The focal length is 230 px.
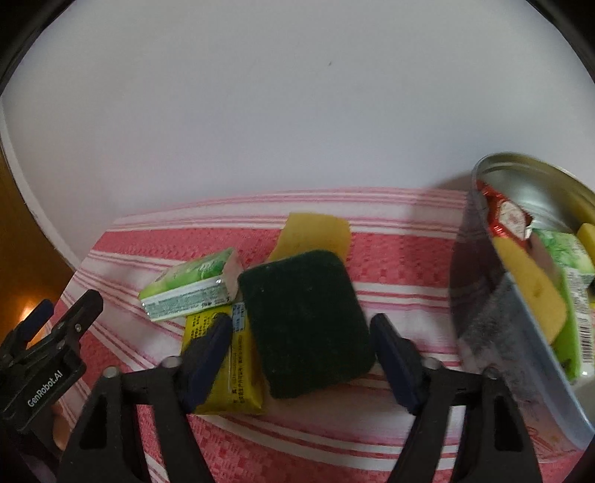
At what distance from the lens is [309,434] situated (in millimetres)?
100

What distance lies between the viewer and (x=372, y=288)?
0.155 meters

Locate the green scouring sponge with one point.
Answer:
(305,320)

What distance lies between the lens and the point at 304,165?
0.248 metres

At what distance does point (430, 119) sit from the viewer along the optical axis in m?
0.166

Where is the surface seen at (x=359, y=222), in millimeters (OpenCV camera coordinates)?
(56, -30, 206)

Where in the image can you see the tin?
(496, 322)

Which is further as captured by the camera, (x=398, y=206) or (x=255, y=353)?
(x=398, y=206)

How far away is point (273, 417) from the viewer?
11.1 centimetres

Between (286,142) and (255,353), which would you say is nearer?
(255,353)

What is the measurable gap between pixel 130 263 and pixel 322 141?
0.287 meters

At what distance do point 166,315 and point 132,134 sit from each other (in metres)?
0.290

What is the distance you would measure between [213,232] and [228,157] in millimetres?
97

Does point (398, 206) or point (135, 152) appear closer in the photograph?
point (398, 206)

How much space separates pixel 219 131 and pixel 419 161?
227mm

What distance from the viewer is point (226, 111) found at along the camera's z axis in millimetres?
209

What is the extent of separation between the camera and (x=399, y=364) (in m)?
0.076

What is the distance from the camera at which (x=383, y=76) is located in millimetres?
149

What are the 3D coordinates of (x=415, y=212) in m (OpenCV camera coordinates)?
(0.113, -0.040, 0.198)
